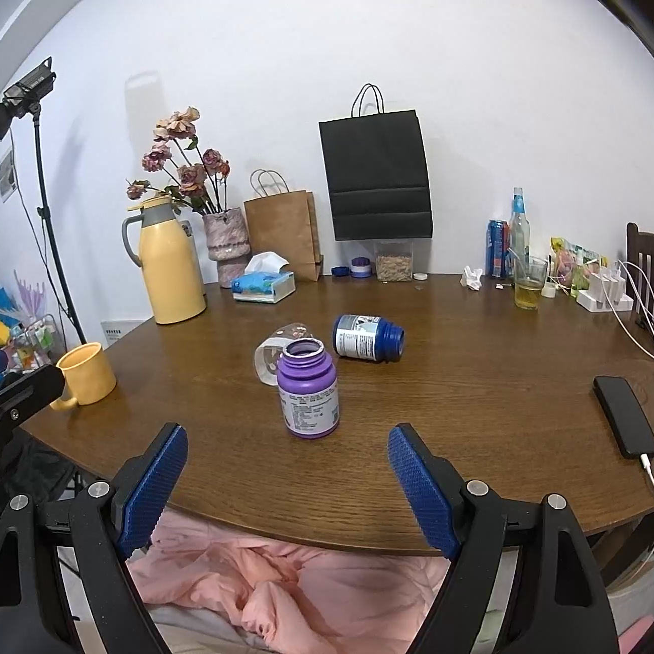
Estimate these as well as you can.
Prompt: i wonder if the purple bottle is wider than 4 centimeters
[1] No
[2] Yes
Response: [2]

Prompt: The purple bottle — real length?
[1] 20 centimeters
[2] 38 centimeters
[3] 6 centimeters
[4] 11 centimeters
Response: [4]

Prompt: How far into the scene is the yellow mug, counting from the camera?
[1] 81 centimeters
[2] 12 centimeters
[3] 42 centimeters
[4] 22 centimeters
Response: [3]

Prompt: Estimate how far from the lens the purple bottle is.
[1] 168 centimeters
[2] 30 centimeters
[3] 95 centimeters
[4] 53 centimeters
Response: [2]

